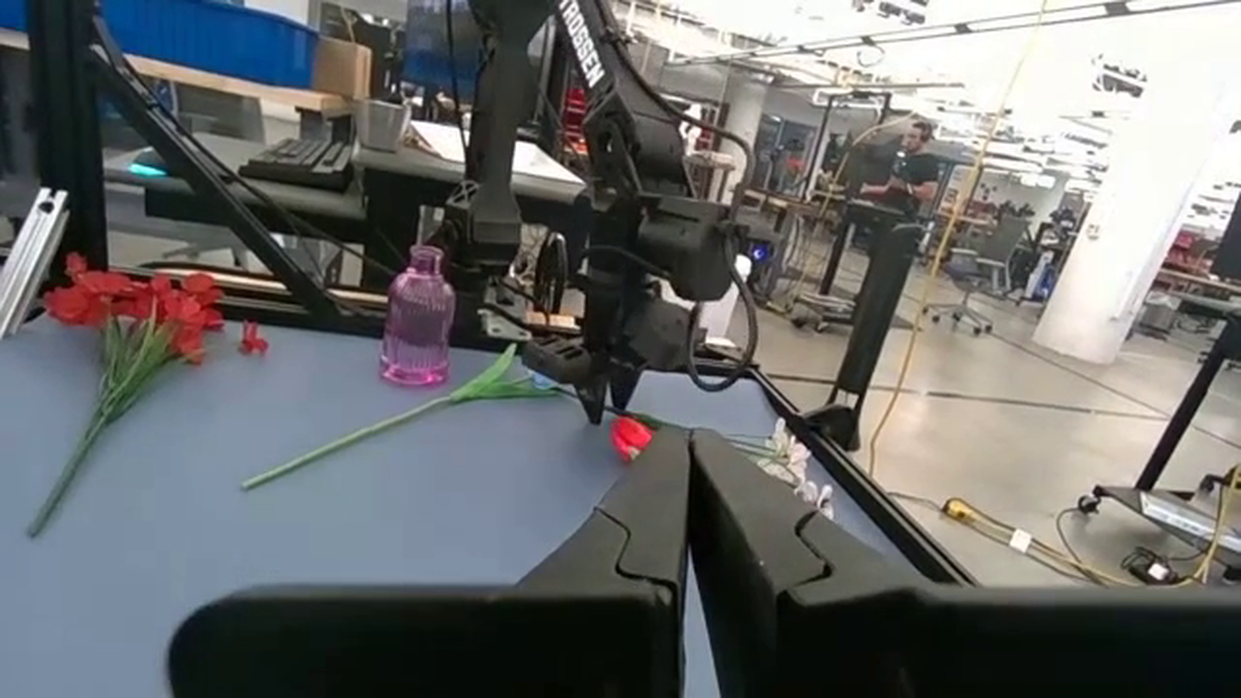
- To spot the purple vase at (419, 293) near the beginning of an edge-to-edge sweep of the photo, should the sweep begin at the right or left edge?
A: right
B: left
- B
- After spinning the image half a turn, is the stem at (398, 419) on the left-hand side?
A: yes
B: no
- B
